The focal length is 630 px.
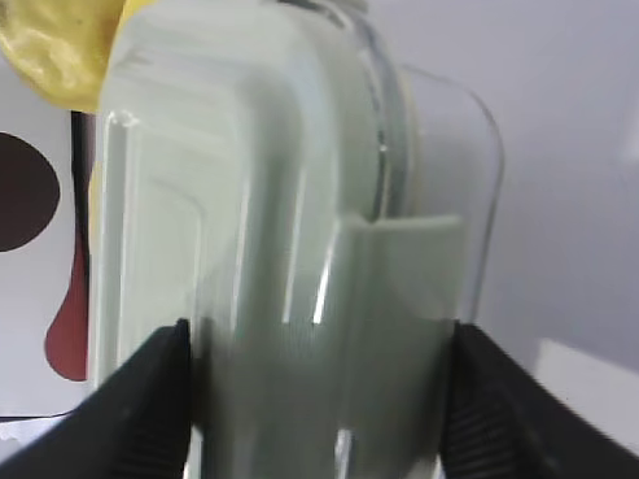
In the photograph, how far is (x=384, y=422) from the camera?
99 millimetres

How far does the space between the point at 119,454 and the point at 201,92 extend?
0.183 ft

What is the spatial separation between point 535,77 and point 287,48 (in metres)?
0.062

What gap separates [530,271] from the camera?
13.7 centimetres

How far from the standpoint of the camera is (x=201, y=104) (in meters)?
0.102

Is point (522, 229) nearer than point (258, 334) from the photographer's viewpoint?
No

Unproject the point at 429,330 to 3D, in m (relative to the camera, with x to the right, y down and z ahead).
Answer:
(0.017, 0.014, 0.100)

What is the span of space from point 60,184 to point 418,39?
0.723 ft

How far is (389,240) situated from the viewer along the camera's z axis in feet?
0.290

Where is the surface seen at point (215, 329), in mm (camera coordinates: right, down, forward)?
(-17, 14, 102)

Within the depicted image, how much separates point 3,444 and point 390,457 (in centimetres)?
50.6

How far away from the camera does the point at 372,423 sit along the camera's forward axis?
98 mm

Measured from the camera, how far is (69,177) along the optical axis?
12.49 inches

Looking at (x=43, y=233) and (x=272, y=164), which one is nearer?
(x=272, y=164)

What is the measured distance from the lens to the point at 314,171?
9.0 centimetres

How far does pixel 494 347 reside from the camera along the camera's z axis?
105mm

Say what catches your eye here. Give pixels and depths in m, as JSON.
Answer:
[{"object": "lunch box", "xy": [280, 269], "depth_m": 0.093}]

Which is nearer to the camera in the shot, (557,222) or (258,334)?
(258,334)
